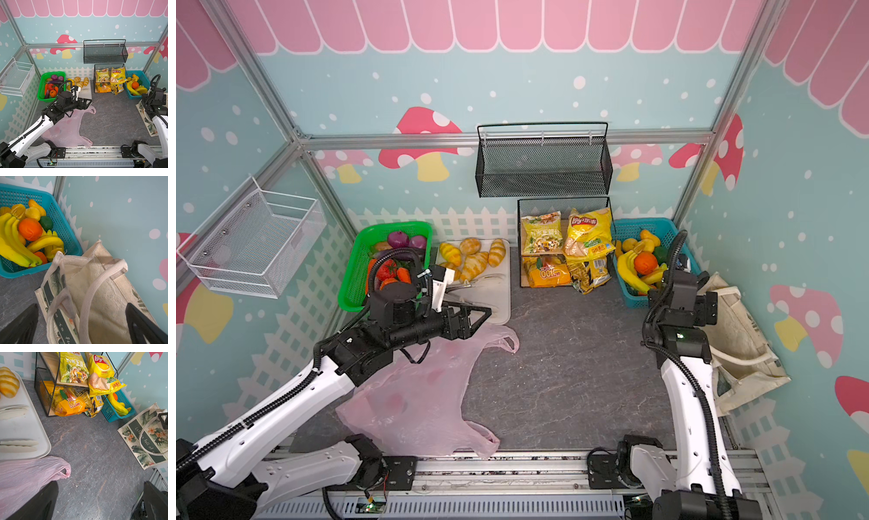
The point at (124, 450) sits 557 mm from the camera.
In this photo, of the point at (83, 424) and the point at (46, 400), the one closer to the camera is the point at (46, 400).
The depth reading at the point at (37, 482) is 296 mm.
